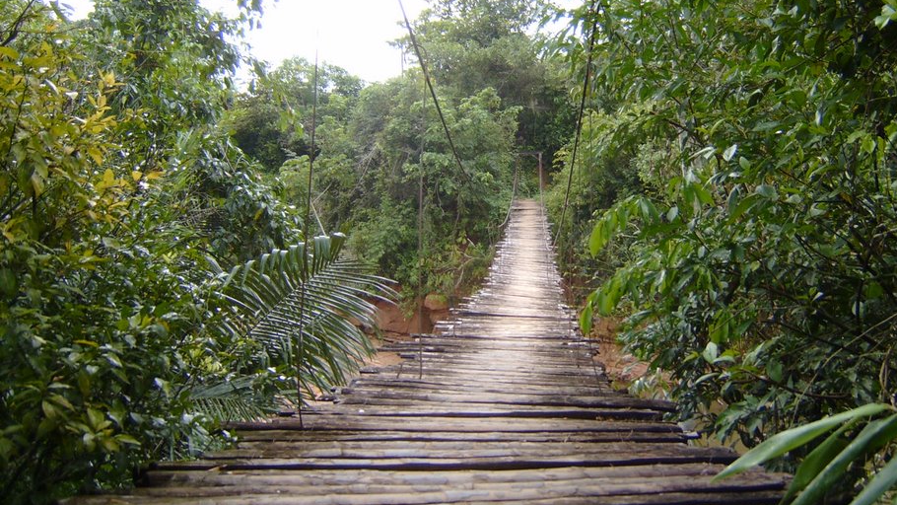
Question: To pick up the palm frond at (306,308), how wide is it across?
[A] 1.49 m
[B] 0.69 m
Answer: [B]

Question: Say the depth of the palm frond at (306,308).
[A] 7.96 m
[B] 3.64 m
Answer: [B]

Question: Which is at less depth: the green leaf at (797,438) or the wooden plank at (406,504)?
[A] the wooden plank
[B] the green leaf
Answer: [B]

Question: how long is the green leaf at (797,438) actually, not in the image
[A] 0.13 m
[B] 0.09 m
[C] 0.19 m
[D] 0.28 m
Answer: [D]

